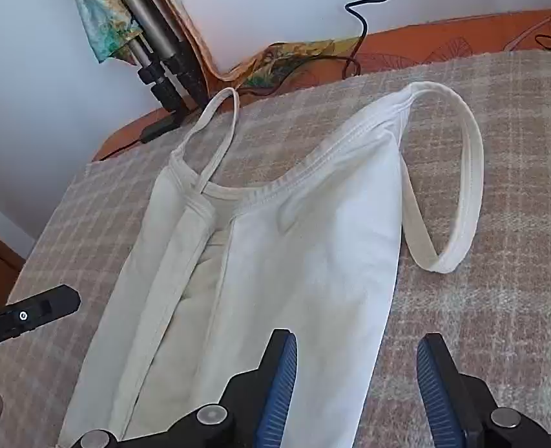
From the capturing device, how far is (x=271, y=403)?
8.5 cm

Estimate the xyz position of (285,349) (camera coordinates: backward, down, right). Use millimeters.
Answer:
(-106, 34, 2)

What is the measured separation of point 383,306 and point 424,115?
0.129 m

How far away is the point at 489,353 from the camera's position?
0.125 metres

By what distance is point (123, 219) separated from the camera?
36.6 cm

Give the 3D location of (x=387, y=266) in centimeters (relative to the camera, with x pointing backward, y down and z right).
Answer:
(-16.5, 1.8, 4.8)

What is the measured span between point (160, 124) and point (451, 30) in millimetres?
330

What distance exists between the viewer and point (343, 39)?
34.9cm

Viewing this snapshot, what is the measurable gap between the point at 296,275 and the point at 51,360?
0.268 meters

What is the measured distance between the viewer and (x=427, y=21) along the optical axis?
0.300 metres

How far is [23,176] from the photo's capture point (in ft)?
3.301

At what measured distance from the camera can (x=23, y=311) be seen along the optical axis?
0.671 feet

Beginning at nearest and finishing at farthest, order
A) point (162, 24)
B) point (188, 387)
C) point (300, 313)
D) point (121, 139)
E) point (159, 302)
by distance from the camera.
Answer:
point (300, 313), point (188, 387), point (159, 302), point (162, 24), point (121, 139)

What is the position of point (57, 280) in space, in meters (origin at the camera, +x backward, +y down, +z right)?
(-0.390, 0.058, -0.245)

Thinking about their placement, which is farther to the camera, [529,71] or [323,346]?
[529,71]

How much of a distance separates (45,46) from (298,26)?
0.432m

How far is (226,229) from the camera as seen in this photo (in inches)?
9.97

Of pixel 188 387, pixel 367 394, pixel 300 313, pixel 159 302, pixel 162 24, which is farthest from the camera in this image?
pixel 162 24

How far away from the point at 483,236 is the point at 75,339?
0.308m

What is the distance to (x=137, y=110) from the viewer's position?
568 mm

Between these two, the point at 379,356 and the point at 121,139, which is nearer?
the point at 379,356

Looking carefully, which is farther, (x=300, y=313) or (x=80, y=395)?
(x=80, y=395)

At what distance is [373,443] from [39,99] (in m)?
0.783
